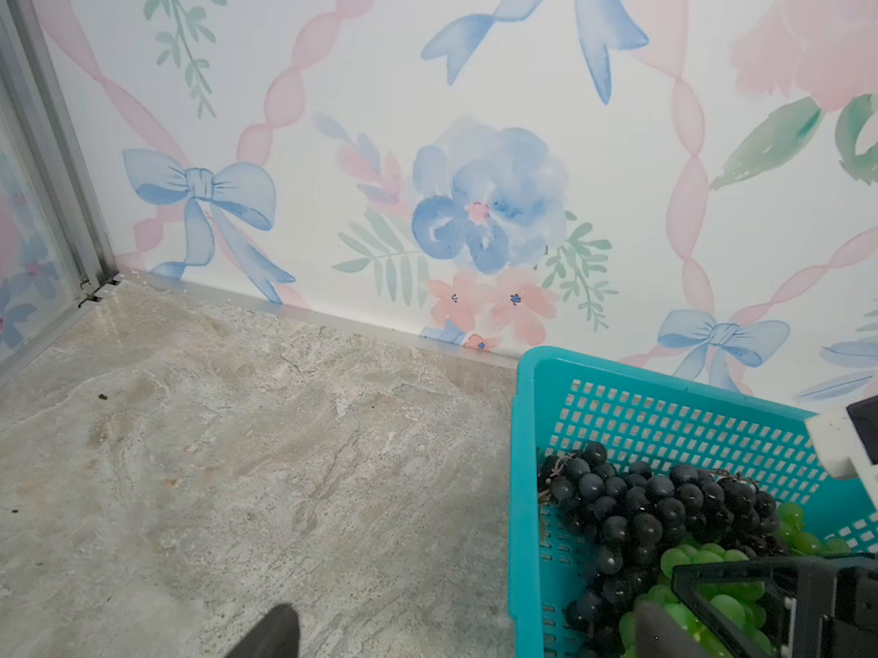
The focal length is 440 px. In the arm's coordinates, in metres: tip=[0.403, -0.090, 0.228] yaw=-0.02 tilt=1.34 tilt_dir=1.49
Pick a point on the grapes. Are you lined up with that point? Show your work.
Grapes: at (653, 505)
Where the gripper would land, going straight down: below the image
Offset right in the image ≈ 0.168 m
Offset up in the image ≈ 0.140 m
Image right, in the arm's axes = (cos(yaw), sin(yaw)) = (cos(-0.02), sin(-0.02)) = (1.000, -0.020)
Image up, in the arm's axes = (-sin(yaw), cos(yaw)) = (0.020, 1.000)
Move = offset right × image right + offset up × image up = 0.168 × (1.000, -0.020) + 0.140 × (0.020, 1.000) = (0.171, 0.137) m
New position = tip + move = (0.403, -0.090) + (0.171, 0.137) = (0.574, 0.047) m
Distance to move = √(0.171² + 0.137²) = 0.219 m
Lined up (within 0.02 m)? 0.219 ≥ 0.02, so no
